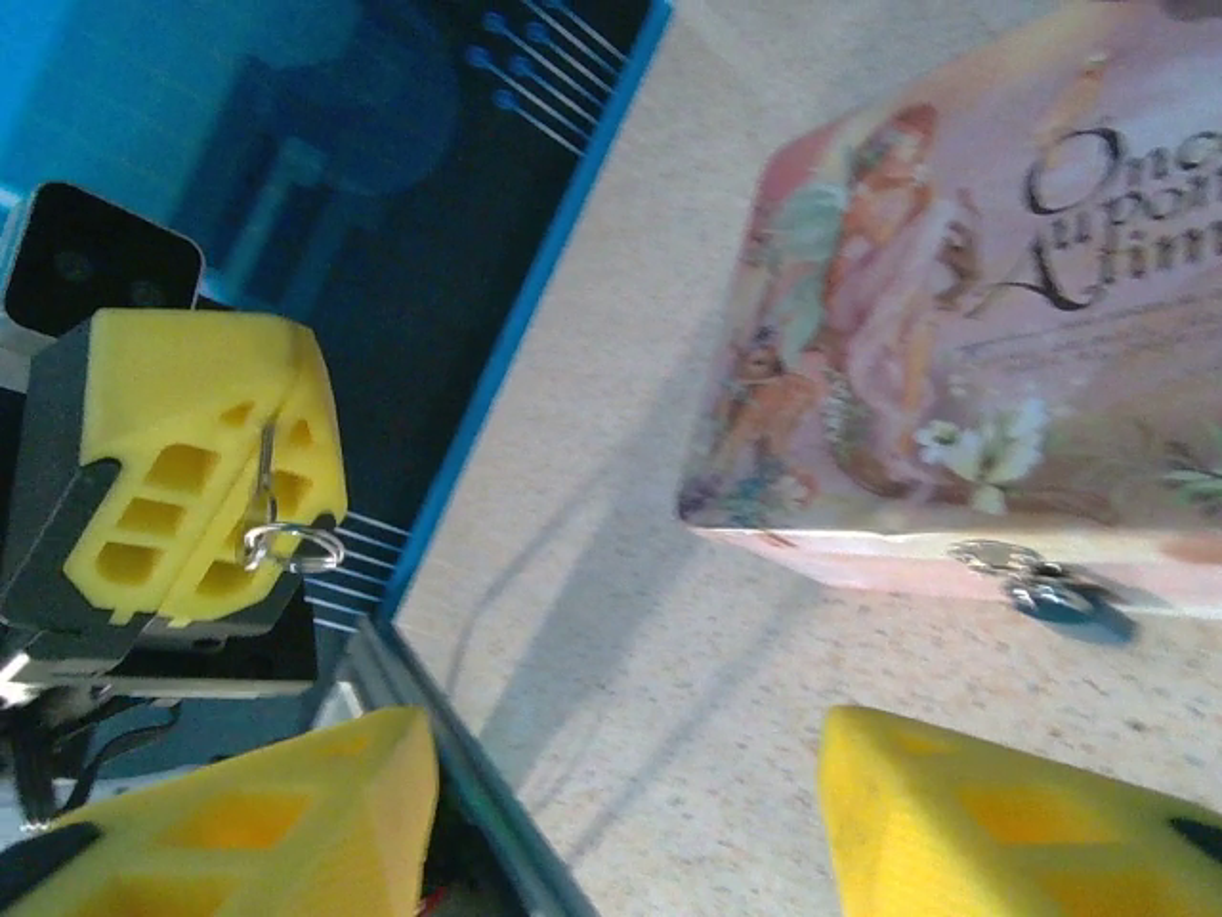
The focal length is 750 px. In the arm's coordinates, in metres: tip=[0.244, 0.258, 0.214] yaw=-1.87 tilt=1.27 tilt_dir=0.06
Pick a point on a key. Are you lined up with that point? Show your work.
Key: pixel (266, 469)
Spot straight below the gripper: (1195, 894)
Offset right in the picture ~ -0.058 m
Offset up in the picture ~ 0.056 m
Picture right, in the arm's axes = (cos(yaw), sin(yaw)) = (cos(-1.87), sin(-1.87)) = (-0.295, -0.956)
Picture up, in the arm's axes = (-sin(yaw), cos(yaw)) = (0.956, -0.295)
Move = offset right * picture right + offset up * picture up = -0.058 * (-0.295, -0.956) + 0.056 * (0.956, -0.295) = (0.071, 0.039) m
New position = tip + move = (0.244, 0.258) + (0.071, 0.039) = (0.315, 0.297) m
Distance to move = sqrt(0.071**2 + 0.039**2) = 0.081 m
Lined up (within 0.02 m)? 0.081 >= 0.02, so no
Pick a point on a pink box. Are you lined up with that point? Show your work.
Pink box: pixel (917, 325)
Spot straight below the gripper: (1195, 894)
Offset right in the picture ~ 0.012 m, ignoring height (the point only appears left of the landing spot because of the viewpoint)
Offset up in the picture ~ 0.147 m
Picture right, in the arm's axes = (cos(yaw), sin(yaw)) = (cos(-1.87), sin(-1.87)) = (-0.295, -0.956)
Picture up, in the arm's axes = (-sin(yaw), cos(yaw)) = (0.956, -0.295)
Move = offset right * picture right + offset up * picture up = 0.012 * (-0.295, -0.956) + 0.147 * (0.956, -0.295) = (0.137, -0.055) m
New position = tip + move = (0.244, 0.258) + (0.137, -0.055) = (0.381, 0.203) m
Distance to move = sqrt(0.137**2 + (-0.055)**2) = 0.148 m
Lined up (within 0.02 m)? 0.148 >= 0.02, so no
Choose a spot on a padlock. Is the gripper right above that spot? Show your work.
Padlock: pixel (1053, 595)
Spot straight below the gripper: (1195, 894)
Offset right in the picture ~ 0.010 m, ignoring height (the point only appears left of the landing spot because of the viewpoint)
Offset up in the picture ~ 0.067 m
Picture right, in the arm's axes = (cos(yaw), sin(yaw)) = (cos(-1.87), sin(-1.87)) = (-0.295, -0.956)
Picture up, in the arm's axes = (-sin(yaw), cos(yaw)) = (0.956, -0.295)
Move = offset right * picture right + offset up * picture up = 0.010 * (-0.295, -0.956) + 0.067 * (0.956, -0.295) = (0.061, -0.029) m
New position = tip + move = (0.244, 0.258) + (0.061, -0.029) = (0.305, 0.229) m
Distance to move = sqrt(0.061**2 + (-0.029)**2) = 0.068 m
Lined up (within 0.02 m)? 0.068 >= 0.02, so no
